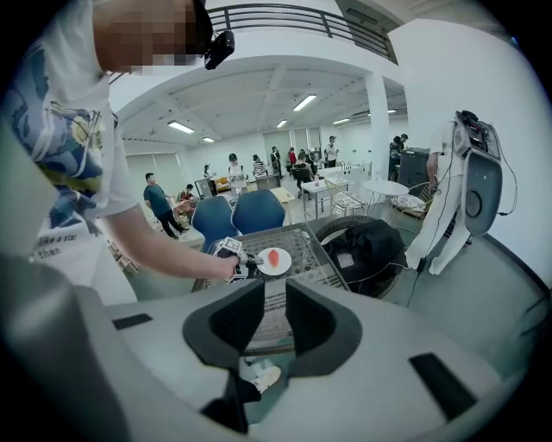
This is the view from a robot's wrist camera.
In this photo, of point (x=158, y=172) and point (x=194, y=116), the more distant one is point (x=158, y=172).
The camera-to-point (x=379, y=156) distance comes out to 183 cm.
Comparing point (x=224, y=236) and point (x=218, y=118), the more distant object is point (x=218, y=118).
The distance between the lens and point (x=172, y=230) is 292 cm.
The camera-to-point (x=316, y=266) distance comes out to 51 cm.
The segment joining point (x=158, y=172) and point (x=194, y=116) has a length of 245 cm.
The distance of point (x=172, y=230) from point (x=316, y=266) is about 377 cm.
